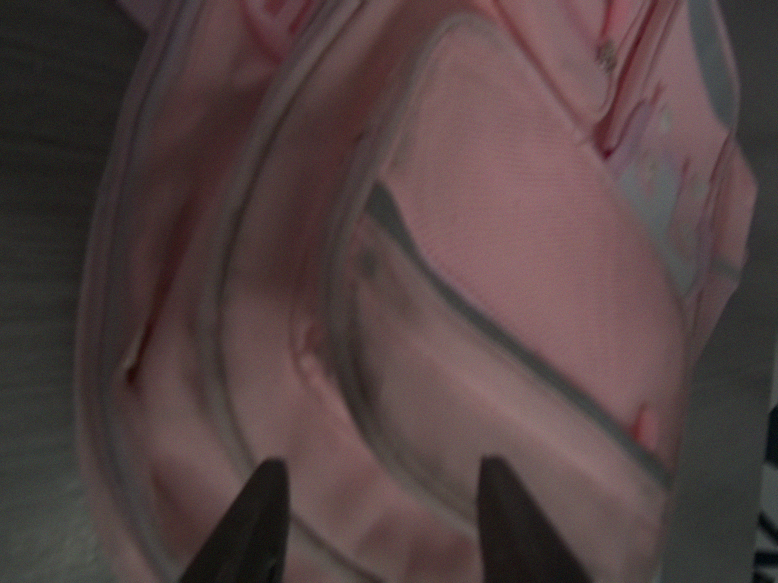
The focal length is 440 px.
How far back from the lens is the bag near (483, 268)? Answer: 0.163 meters
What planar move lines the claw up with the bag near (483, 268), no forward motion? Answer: Right 0.041 meters and up 0.005 meters
